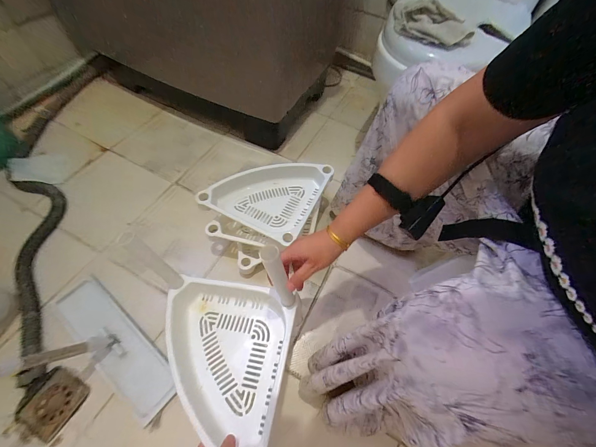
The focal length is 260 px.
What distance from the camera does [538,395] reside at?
0.17m

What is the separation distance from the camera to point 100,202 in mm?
842

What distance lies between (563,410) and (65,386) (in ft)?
2.83

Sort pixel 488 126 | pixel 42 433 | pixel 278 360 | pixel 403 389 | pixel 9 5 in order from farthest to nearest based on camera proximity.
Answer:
pixel 9 5
pixel 42 433
pixel 278 360
pixel 488 126
pixel 403 389

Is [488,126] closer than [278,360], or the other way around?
[488,126]

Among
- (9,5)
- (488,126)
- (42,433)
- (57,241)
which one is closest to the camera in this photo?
(488,126)

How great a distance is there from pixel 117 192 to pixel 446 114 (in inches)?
37.97

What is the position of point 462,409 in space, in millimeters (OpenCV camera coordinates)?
(122, 138, 192)

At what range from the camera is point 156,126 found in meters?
1.09

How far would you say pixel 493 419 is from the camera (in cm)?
18.4

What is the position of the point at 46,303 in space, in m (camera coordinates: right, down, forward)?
(-0.651, 0.208, 0.672)

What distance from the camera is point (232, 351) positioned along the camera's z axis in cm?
50.0

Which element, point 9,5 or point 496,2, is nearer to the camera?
point 496,2

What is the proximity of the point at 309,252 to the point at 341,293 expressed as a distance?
0.37 metres

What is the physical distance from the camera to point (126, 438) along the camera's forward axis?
54.5 cm

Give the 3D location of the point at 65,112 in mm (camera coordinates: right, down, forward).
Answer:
(-962, -459, 1074)

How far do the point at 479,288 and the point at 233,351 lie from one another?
0.44 m

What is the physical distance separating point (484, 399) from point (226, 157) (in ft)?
3.19

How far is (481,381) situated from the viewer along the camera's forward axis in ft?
0.60

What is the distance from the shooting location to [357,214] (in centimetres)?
38.0

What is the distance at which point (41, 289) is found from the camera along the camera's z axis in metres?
0.68

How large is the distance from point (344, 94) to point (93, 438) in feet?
4.71

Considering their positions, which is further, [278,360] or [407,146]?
[278,360]
